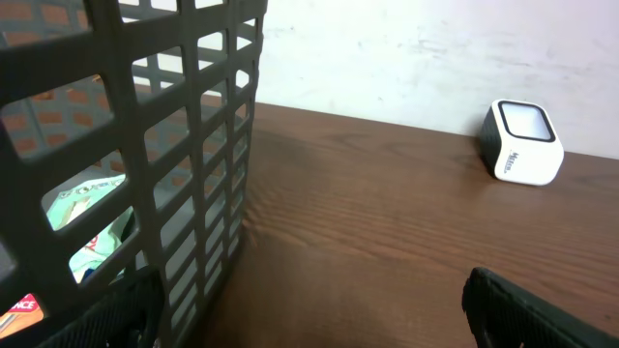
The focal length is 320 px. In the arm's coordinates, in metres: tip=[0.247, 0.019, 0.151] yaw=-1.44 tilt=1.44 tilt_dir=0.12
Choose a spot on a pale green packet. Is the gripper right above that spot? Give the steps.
Pale green packet: pixel (75, 199)
Where the gripper would land: below the image
Gap right in the image ≈ -0.203 m
Gap up in the image ≈ 0.161 m
Image right, in the arm's axes = (cos(yaw), sin(yaw)) = (cos(-1.44), sin(-1.44)) = (0.130, -0.991)
Image up, in the arm's axes = (-sin(yaw), cos(yaw)) = (0.991, 0.130)
Move = gap right · image right + gap up · image up = -0.203 · (0.130, -0.991) + 0.161 · (0.991, 0.130) = (0.133, 0.222) m
Goal = tip + move = (0.247, 0.019) + (0.133, 0.222) = (0.380, 0.241) m
Distance to move = √(0.133² + 0.222²) = 0.259 m
Lined up (within 0.02 m)? 0.259 ≥ 0.02, so no
